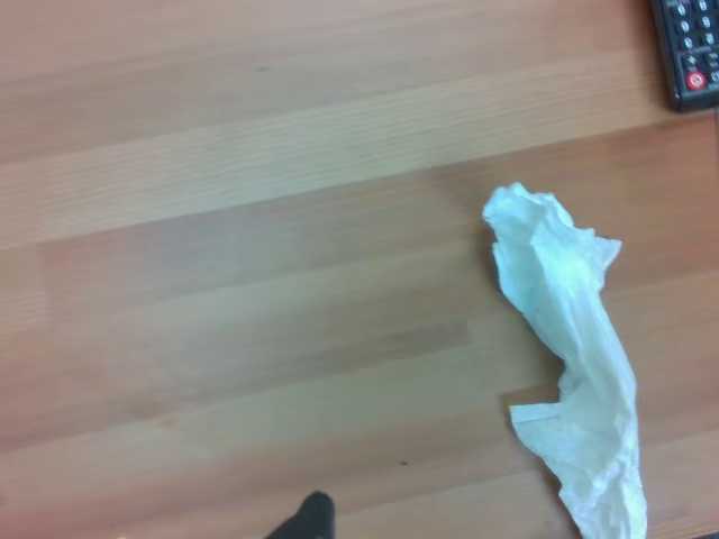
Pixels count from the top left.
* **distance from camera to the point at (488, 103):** 35 centimeters
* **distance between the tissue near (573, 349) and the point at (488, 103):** 13 centimeters
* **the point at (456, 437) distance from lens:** 34 centimeters
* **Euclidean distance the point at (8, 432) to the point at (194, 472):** 9 centimeters
